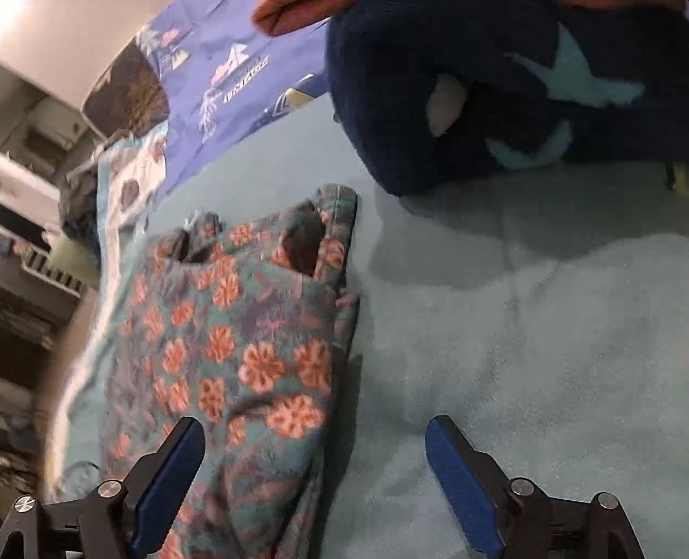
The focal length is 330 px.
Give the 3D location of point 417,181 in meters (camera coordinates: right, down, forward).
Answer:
(0.037, -0.050, 0.161)

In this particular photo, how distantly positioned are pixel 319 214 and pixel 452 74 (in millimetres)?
106

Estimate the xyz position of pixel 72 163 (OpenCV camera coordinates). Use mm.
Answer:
(-2939, -1470, 2614)

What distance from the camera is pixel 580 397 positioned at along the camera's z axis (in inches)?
3.34

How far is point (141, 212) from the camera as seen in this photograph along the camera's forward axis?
0.87 m

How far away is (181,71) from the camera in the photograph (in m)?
0.87

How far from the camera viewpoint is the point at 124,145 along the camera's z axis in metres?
0.97

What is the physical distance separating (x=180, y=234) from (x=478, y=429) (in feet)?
0.92

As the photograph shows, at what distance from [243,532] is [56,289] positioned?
4.64 m

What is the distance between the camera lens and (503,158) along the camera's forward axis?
13.5 centimetres

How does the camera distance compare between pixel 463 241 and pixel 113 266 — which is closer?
pixel 463 241

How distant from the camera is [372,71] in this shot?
0.381ft

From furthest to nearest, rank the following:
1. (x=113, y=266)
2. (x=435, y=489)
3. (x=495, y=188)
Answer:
(x=113, y=266), (x=495, y=188), (x=435, y=489)

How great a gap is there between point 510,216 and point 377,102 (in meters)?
0.07

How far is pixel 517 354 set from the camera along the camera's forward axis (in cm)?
10.5

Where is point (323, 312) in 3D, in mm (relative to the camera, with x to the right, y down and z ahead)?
(-9, 14, 140)

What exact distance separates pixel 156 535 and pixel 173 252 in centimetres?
24.8

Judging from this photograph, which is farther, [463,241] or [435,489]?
[463,241]

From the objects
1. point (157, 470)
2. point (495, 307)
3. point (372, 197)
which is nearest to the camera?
point (157, 470)

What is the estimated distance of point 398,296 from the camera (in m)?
0.14

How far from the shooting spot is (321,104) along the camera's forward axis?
0.30 metres

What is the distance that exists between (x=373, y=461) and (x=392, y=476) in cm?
1.0

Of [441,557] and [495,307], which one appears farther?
[495,307]
